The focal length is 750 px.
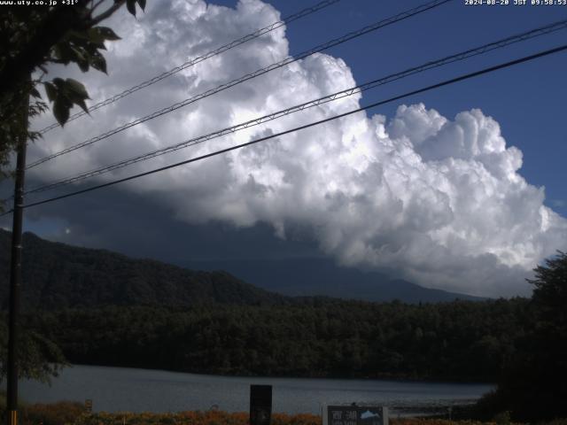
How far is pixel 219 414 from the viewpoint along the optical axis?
2320 centimetres

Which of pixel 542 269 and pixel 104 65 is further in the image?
pixel 542 269

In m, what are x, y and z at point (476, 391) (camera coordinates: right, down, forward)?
(14.44, 13.44, 56.06)

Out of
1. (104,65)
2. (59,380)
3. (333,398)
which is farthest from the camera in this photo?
(59,380)

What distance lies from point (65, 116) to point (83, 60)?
32cm

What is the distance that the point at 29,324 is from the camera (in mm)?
68938

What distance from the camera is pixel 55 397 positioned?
39.2 meters

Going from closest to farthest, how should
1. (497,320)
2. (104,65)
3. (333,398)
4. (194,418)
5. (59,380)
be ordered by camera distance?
(104,65)
(194,418)
(333,398)
(59,380)
(497,320)

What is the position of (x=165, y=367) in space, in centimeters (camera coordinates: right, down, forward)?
(-1233, 1621, 7800)

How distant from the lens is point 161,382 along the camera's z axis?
50.1 metres

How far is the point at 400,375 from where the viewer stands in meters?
71.4

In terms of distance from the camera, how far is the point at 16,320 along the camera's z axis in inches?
672

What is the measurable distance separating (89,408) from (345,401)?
1829 cm

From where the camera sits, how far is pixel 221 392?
1738 inches

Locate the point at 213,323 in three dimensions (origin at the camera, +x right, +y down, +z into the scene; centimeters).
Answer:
(-713, 1140, 7669)

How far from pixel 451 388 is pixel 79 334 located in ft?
127

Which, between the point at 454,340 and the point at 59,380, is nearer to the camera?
the point at 59,380

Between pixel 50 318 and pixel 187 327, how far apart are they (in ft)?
46.2

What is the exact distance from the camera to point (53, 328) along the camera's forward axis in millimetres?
74438

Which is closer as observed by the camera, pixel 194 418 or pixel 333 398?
pixel 194 418

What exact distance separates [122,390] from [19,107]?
3871cm

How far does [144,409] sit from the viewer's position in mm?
32562

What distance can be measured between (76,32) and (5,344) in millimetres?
19898
